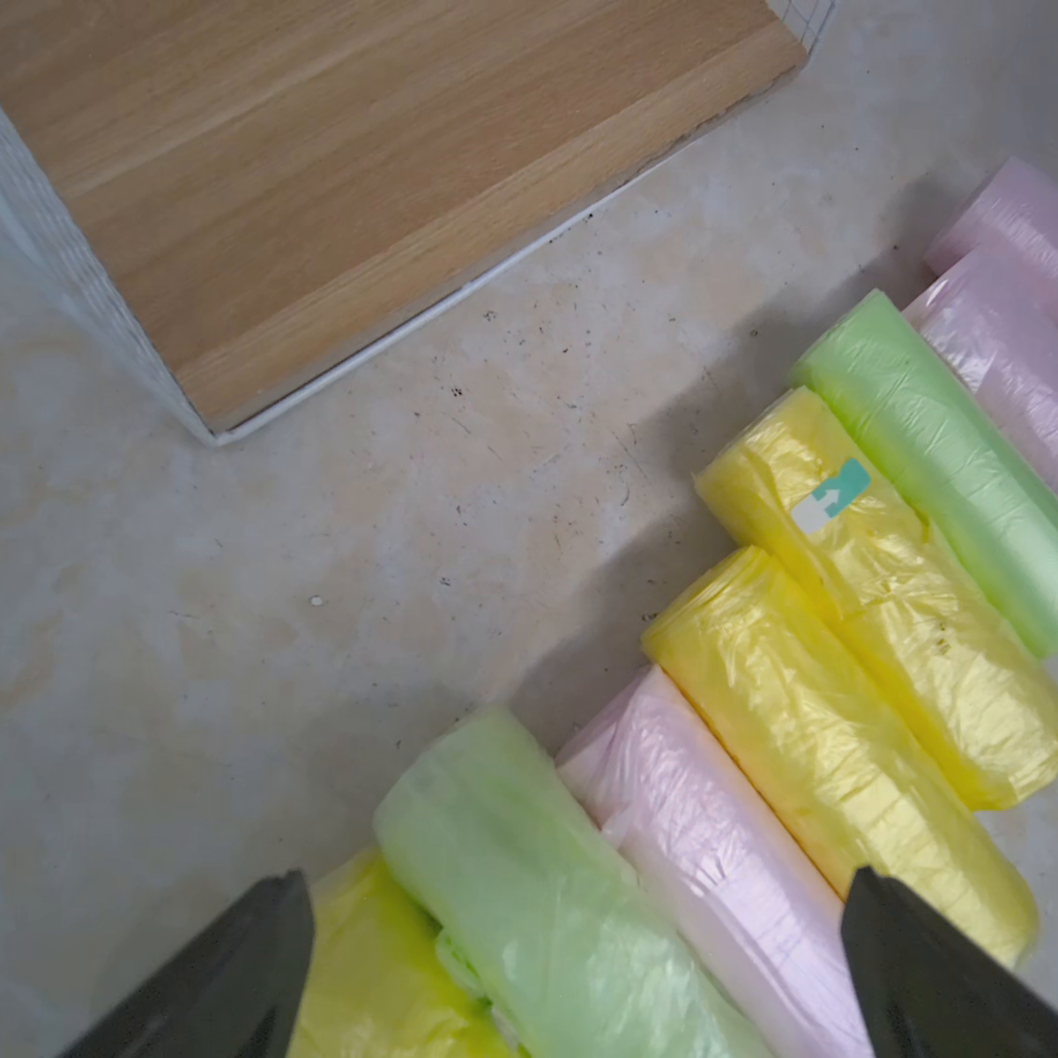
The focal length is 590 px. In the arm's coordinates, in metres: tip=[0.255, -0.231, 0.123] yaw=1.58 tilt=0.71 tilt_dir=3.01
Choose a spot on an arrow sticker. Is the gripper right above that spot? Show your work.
Arrow sticker: at (831, 497)
Where the gripper would land: (535, 825)
Offset right in the picture: about 0.091 m
Offset up in the picture: about 0.086 m
Picture right, in the arm's axes = (cos(yaw), sin(yaw)) = (cos(1.58), sin(1.58)) = (-0.009, 1.000)
Picture up, in the arm's axes = (-sin(yaw), cos(yaw)) = (-1.000, -0.009)
Move = offset right * picture right + offset up * picture up = 0.091 * (-0.009, 1.000) + 0.086 * (-1.000, -0.009) = (-0.087, 0.090) m
Target = tip + move = (0.255, -0.231) + (-0.087, 0.090) = (0.168, -0.141) m
Distance to move = sqrt((-0.087)^2 + 0.090^2) = 0.125 m
Lined up (within 0.02 m)? 0.125 >= 0.02, so no
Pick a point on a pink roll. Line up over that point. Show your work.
Pink roll: at (649, 773)
Where the gripper would land: (535, 825)
Offset right in the picture: about 0.033 m
Offset up in the picture: about 0.011 m
Picture right, in the arm's axes = (cos(yaw), sin(yaw)) = (cos(1.58), sin(1.58)) = (-0.009, 1.000)
Picture up, in the arm's axes = (-sin(yaw), cos(yaw)) = (-1.000, -0.009)
Move = offset right * picture right + offset up * picture up = 0.033 * (-0.009, 1.000) + 0.011 * (-1.000, -0.009) = (-0.011, 0.033) m
Target = tip + move = (0.255, -0.231) + (-0.011, 0.033) = (0.244, -0.198) m
Distance to move = sqrt((-0.011)^2 + 0.033^2) = 0.035 m
Already lined up (within 0.02 m)? 0.035 >= 0.02, so no
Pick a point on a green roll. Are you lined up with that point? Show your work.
Green roll: at (872, 368)
Where the gripper would land: (535, 825)
Offset right in the picture: about 0.111 m
Offset up in the picture: about 0.129 m
Picture right, in the arm's axes = (cos(yaw), sin(yaw)) = (cos(1.58), sin(1.58)) = (-0.009, 1.000)
Picture up, in the arm's axes = (-sin(yaw), cos(yaw)) = (-1.000, -0.009)
Move = offset right * picture right + offset up * picture up = 0.111 * (-0.009, 1.000) + 0.129 * (-1.000, -0.009) = (-0.130, 0.110) m
Target = tip + move = (0.255, -0.231) + (-0.130, 0.110) = (0.125, -0.121) m
Distance to move = sqrt((-0.130)^2 + 0.110^2) = 0.170 m
Lined up (within 0.02 m)? 0.170 >= 0.02, so no
